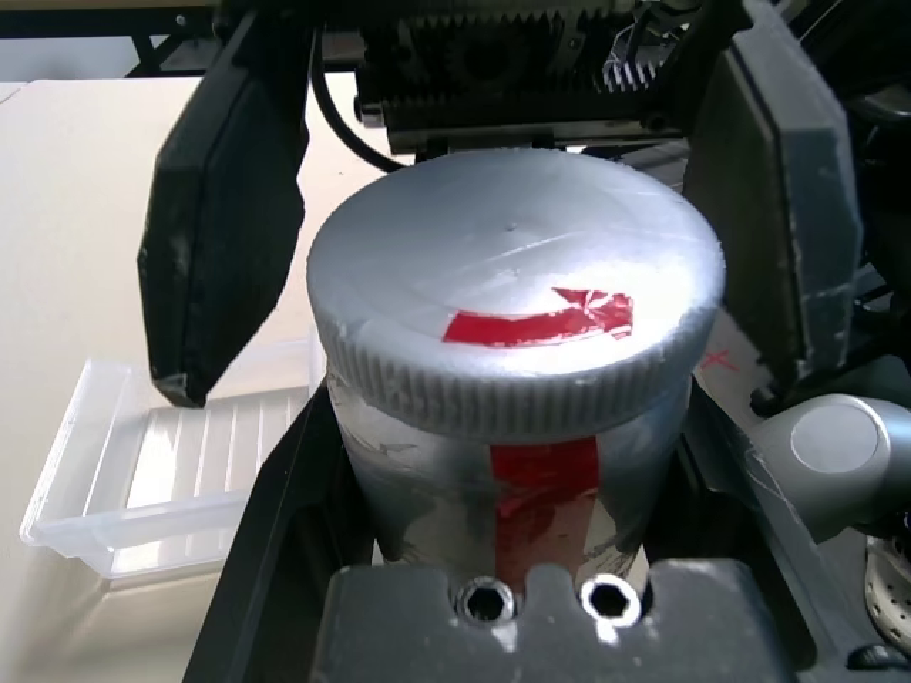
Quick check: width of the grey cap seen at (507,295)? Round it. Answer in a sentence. For the grey cap seen at (507,295), the width is 6 cm.
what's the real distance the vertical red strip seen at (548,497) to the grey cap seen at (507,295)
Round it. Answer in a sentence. The segment joining the vertical red strip seen at (548,497) and the grey cap seen at (507,295) has a length of 3 cm.
